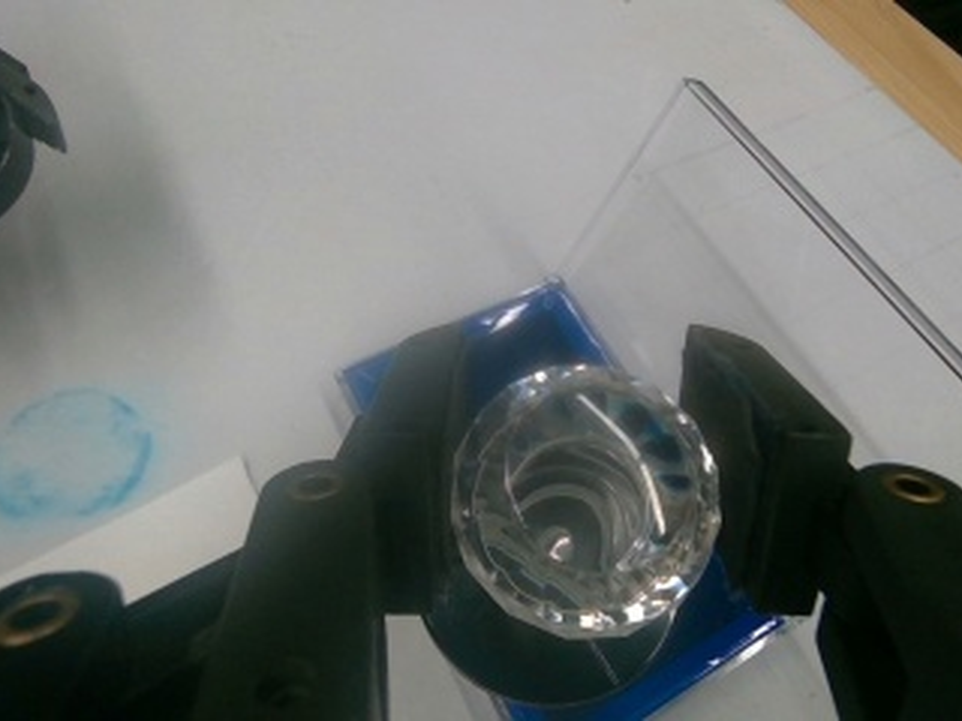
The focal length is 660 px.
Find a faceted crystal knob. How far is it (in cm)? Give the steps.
Position in the image: (587, 545)
Opposite edges: (487, 405), (680, 598)
Size in the image = sqrt((680 - 487)**2 + (598 - 405)**2) = 273 px
Actual size ~ 3.4 cm
Distance from the camera = focal length * actual size / size in the image = 660 * 3.4 / 273 = 8.2 cm
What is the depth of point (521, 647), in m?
0.09
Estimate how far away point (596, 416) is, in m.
0.09
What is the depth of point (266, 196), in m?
0.27
